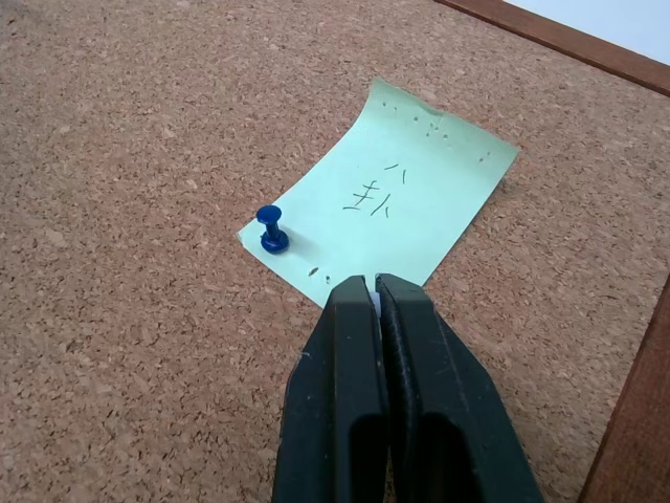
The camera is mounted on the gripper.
Guess how far the spot at pixel <294, 240> is from the lens. No need to be exact.
roughly 12 centimetres
How far away from the viewer does the spot at pixel <447, 147> sit? No need to be exact.
roughly 14 centimetres
Estimate the distance that separates the spot at pixel <564, 418> and the spot at pixel <467, 375>. No need to be exact.
roughly 5 centimetres
depth of the spot at pixel <564, 418>
No need to be exact.
roughly 10 centimetres
Is it the spot at pixel <467, 375> or the spot at pixel <521, 52> that's farther from the camera?
the spot at pixel <521, 52>
In this picture, how far from the camera is the spot at pixel <41, 119>? No need to be exact.
roughly 14 centimetres
how far away is the spot at pixel <24, 398> from the camera in this shot
No need to be exact.
roughly 9 centimetres
